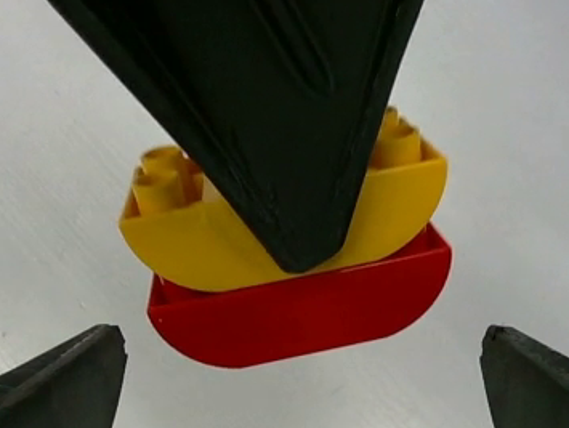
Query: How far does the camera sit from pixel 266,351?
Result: 13.1 centimeters
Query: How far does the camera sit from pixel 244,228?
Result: 11.6 centimeters
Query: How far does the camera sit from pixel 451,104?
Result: 33.5 centimeters
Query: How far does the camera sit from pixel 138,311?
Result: 30.9 centimeters
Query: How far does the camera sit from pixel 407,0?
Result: 9.4 centimeters
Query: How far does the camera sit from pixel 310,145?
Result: 10.2 centimeters
